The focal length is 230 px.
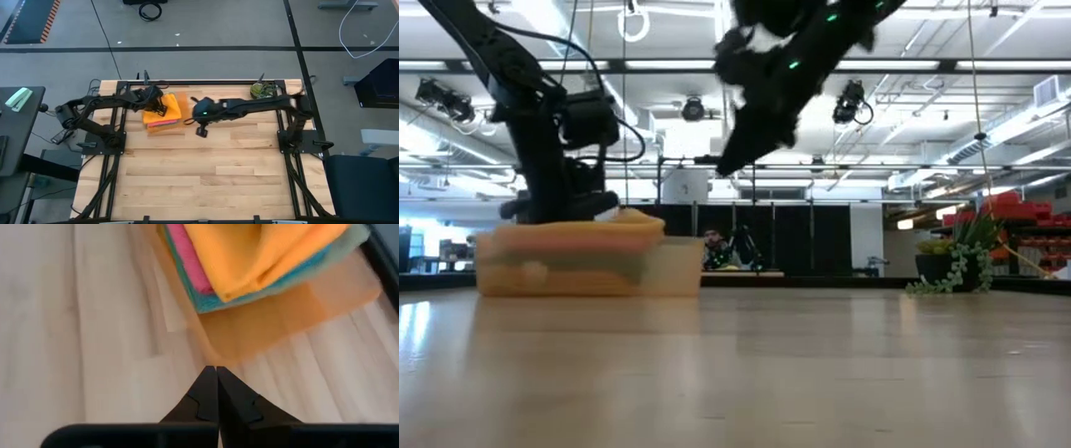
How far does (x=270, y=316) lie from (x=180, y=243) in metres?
0.133

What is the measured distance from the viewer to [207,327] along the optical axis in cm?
26.1

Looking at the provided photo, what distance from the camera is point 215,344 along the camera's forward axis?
10.06 inches

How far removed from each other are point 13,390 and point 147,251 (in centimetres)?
21.1

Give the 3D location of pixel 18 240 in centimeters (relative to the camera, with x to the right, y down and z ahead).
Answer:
(-22.6, -11.9, 28.1)

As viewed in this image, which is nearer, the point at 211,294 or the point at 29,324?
the point at 211,294

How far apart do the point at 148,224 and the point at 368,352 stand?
0.317 meters

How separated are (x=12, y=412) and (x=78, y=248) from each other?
0.646ft

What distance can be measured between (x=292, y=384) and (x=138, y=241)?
0.256 meters

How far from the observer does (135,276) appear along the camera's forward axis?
0.277 meters

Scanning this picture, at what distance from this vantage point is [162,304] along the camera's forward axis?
0.268 meters

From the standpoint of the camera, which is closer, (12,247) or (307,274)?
(307,274)

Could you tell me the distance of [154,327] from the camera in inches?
10.11

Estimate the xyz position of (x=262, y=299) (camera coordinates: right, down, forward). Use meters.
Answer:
(0.077, -0.044, 0.281)

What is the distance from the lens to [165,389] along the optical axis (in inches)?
9.24

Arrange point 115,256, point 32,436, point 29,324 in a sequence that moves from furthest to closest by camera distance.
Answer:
point 115,256 → point 29,324 → point 32,436

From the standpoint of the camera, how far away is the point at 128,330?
253 millimetres

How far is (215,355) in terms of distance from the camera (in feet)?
0.825

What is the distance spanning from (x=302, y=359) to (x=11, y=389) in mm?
305

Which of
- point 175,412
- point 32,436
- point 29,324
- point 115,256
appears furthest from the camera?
point 115,256

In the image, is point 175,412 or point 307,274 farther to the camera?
point 307,274

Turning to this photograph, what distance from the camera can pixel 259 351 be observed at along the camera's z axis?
0.257 metres

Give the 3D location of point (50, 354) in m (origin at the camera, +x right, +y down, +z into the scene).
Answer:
(-0.156, 0.020, 0.237)
